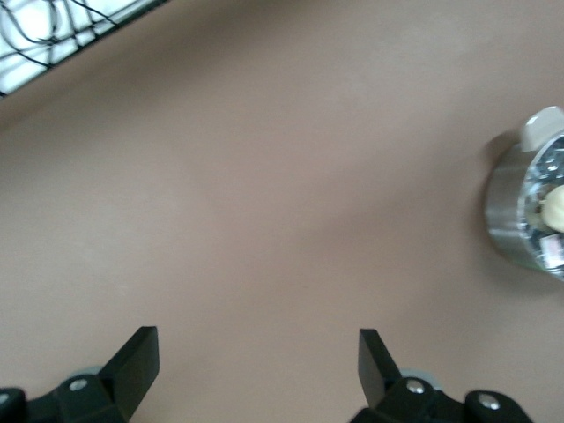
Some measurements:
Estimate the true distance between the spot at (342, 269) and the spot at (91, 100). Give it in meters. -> 0.46 m
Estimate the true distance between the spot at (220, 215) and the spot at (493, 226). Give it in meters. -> 0.44 m
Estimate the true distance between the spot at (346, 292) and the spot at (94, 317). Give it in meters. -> 0.40 m
